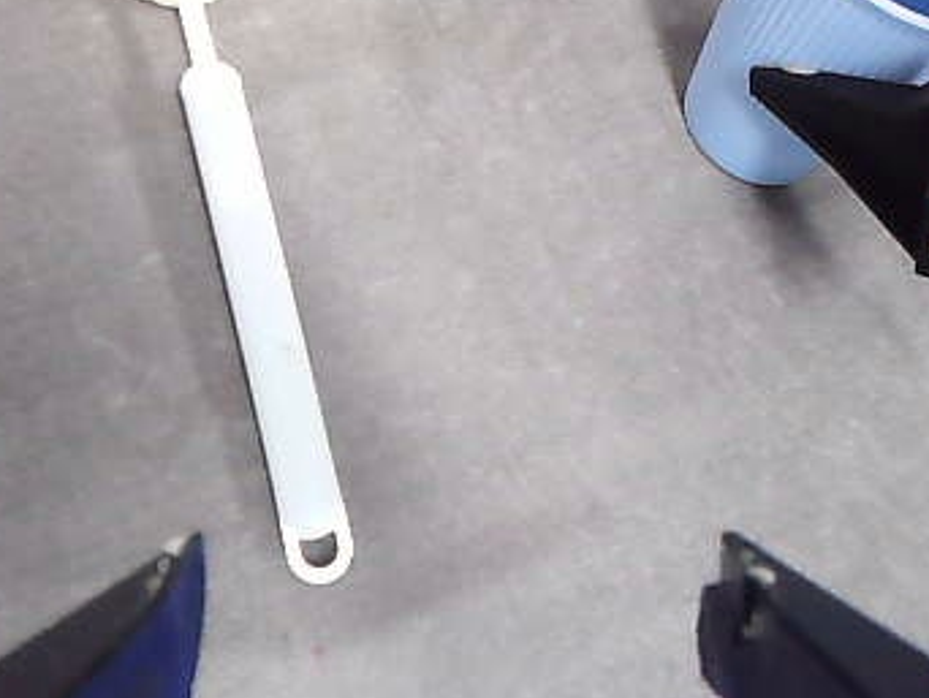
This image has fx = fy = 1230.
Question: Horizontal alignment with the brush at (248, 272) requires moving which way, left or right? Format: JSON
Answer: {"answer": "left"}

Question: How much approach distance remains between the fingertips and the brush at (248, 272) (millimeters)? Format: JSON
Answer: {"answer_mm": 245}

